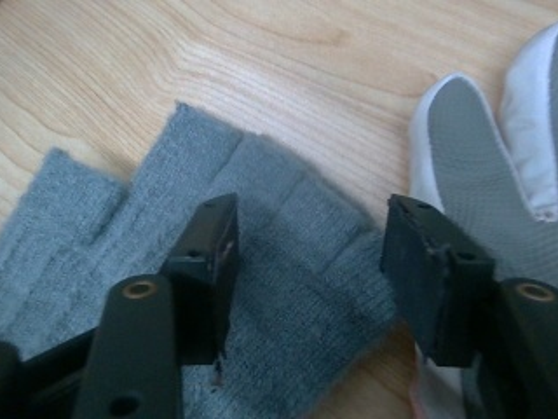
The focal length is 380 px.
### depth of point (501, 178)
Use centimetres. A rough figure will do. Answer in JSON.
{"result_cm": 10}

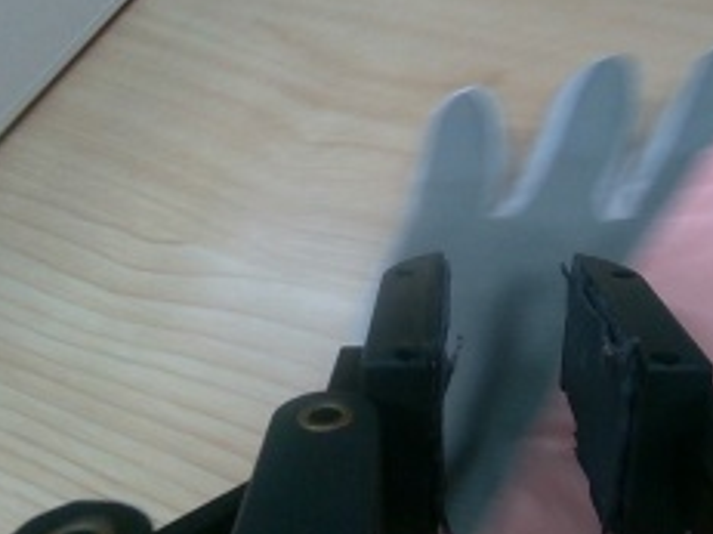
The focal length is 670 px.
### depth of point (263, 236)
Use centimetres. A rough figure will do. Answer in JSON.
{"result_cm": 21}

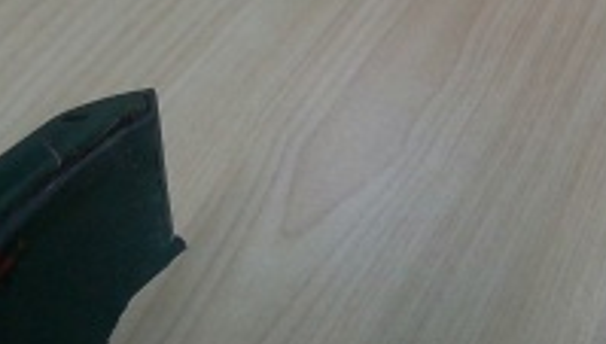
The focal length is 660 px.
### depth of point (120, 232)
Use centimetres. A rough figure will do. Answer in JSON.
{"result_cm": 8}

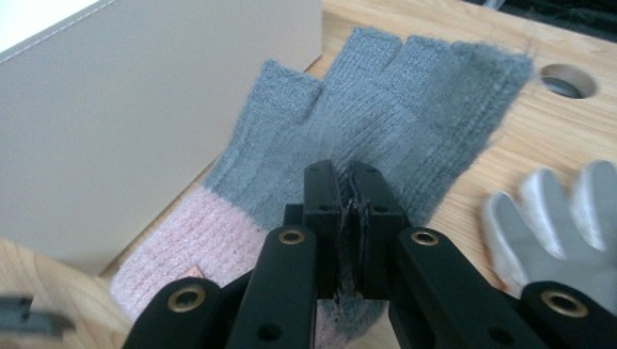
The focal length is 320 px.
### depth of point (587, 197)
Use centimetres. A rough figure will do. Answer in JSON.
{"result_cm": 21}

